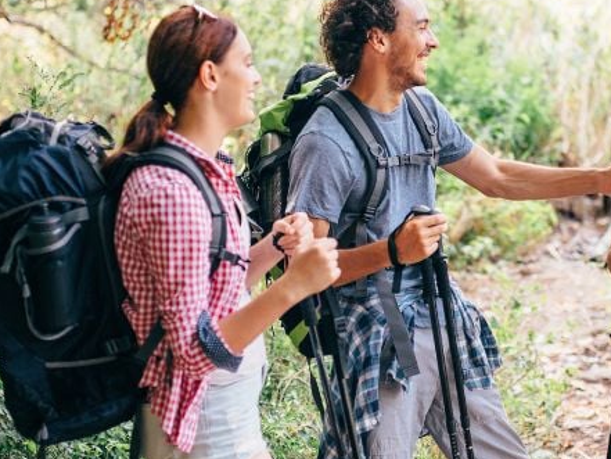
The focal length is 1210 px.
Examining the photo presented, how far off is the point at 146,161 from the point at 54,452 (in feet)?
6.55

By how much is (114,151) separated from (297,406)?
2123 millimetres

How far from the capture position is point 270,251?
297 cm

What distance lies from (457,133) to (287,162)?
58 centimetres

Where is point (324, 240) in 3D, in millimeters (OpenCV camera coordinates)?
(42, 24, 2634)

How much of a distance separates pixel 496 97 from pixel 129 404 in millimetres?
7133

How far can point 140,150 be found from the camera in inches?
104

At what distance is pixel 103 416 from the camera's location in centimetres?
265

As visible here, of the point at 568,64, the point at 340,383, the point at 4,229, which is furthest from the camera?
the point at 568,64

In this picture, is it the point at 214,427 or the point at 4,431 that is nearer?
the point at 214,427

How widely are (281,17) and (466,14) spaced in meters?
2.45

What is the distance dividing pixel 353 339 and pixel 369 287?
149mm

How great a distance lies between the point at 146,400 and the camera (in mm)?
2645

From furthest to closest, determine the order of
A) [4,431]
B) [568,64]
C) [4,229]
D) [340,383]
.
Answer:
[568,64], [4,431], [340,383], [4,229]

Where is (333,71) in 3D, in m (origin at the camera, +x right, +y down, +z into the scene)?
(0.08, -0.45, 3.53)

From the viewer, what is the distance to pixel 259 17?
9.11 meters

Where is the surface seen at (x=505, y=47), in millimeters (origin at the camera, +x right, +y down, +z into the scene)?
(1699, -1550, 10301)

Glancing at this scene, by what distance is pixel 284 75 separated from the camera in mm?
8814

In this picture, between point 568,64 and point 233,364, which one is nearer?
point 233,364

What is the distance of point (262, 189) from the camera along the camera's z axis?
11.3ft

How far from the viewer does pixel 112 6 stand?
572 cm

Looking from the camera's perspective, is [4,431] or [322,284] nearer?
[322,284]

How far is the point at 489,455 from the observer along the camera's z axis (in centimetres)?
353
